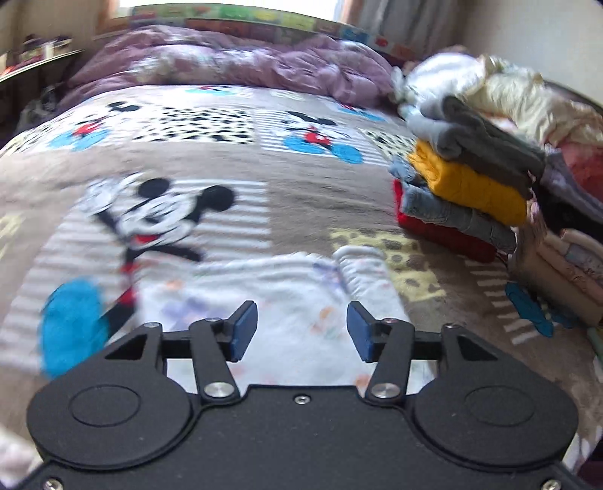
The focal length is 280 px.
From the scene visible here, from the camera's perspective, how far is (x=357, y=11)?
119.3 centimetres

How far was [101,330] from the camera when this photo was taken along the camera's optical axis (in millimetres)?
195

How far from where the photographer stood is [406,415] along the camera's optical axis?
50 mm

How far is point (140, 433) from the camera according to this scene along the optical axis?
39 millimetres

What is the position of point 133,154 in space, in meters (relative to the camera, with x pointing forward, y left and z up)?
(0.448, 0.324, 0.170)

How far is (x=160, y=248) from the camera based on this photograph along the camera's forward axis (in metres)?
0.29

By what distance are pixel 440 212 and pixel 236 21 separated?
4.833 feet

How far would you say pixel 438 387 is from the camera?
0.06 meters

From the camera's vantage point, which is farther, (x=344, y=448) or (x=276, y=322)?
(x=276, y=322)

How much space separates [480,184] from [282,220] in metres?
0.29

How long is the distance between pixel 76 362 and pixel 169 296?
0.367ft

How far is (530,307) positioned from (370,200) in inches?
13.38

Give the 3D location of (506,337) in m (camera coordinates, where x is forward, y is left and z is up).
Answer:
(0.289, -0.274, -0.128)

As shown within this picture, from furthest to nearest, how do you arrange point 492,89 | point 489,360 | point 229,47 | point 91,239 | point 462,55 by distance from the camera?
1. point 229,47
2. point 462,55
3. point 492,89
4. point 91,239
5. point 489,360

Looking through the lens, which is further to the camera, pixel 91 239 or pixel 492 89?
pixel 492 89

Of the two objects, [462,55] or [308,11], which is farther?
[308,11]

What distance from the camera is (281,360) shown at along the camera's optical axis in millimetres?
210

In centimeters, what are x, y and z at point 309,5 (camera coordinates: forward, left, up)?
(119.8, -3.7, 138.2)

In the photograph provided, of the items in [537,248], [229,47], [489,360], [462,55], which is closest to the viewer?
[489,360]

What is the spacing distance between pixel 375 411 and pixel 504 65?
1163 millimetres

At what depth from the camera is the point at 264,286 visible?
0.27 meters

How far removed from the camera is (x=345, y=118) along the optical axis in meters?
0.89

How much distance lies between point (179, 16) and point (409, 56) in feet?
4.46
